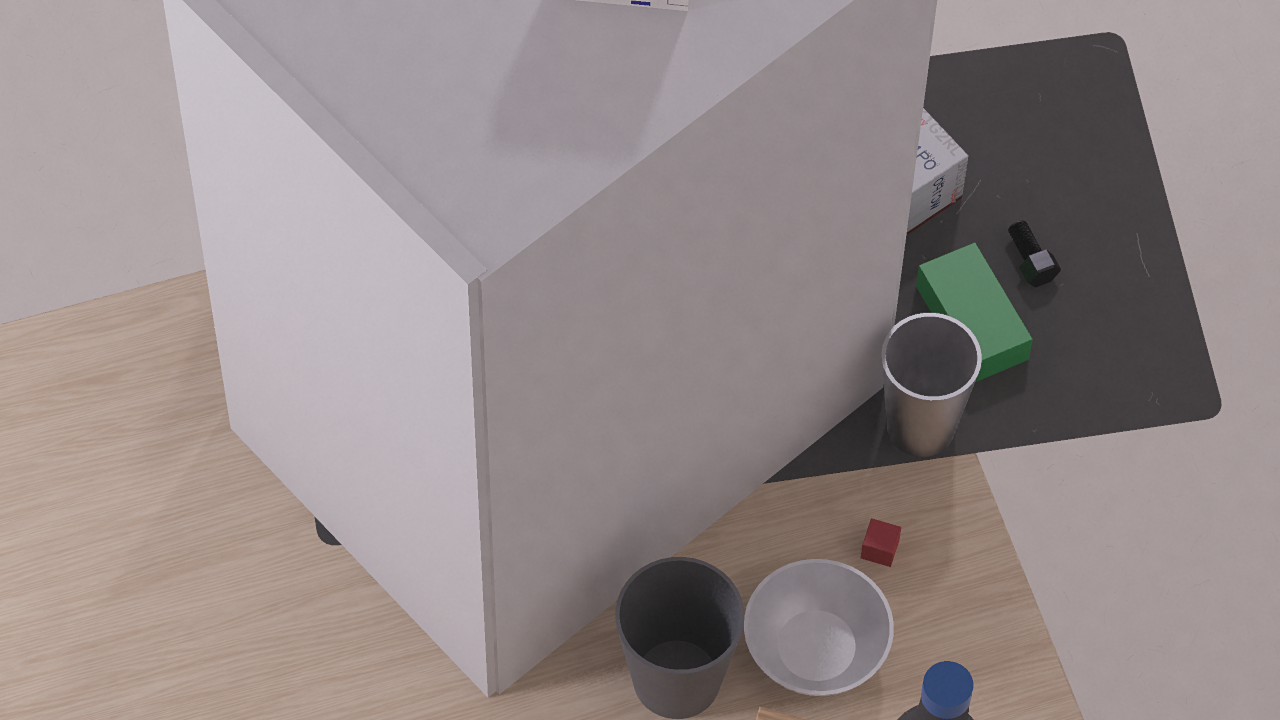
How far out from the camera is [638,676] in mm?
2939

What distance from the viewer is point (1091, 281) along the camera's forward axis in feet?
10.41

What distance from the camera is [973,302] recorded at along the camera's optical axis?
3.13 meters

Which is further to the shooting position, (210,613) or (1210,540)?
(1210,540)

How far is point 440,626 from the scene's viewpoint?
2.98 m

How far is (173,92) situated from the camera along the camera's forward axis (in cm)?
429.1

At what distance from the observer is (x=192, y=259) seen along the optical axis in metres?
4.20

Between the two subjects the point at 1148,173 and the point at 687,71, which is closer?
the point at 687,71

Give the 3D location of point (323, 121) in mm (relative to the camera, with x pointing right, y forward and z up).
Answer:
(-192, 2534, 145)

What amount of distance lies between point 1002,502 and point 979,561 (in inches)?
40.17

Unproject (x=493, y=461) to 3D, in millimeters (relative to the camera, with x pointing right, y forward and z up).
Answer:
(-94, 2689, -65)

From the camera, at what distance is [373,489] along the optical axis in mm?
2904

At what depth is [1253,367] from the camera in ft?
13.61

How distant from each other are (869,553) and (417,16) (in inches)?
26.15

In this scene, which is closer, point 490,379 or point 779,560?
point 490,379

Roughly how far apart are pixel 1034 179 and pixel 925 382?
215 millimetres

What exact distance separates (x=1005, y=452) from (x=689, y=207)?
1520mm
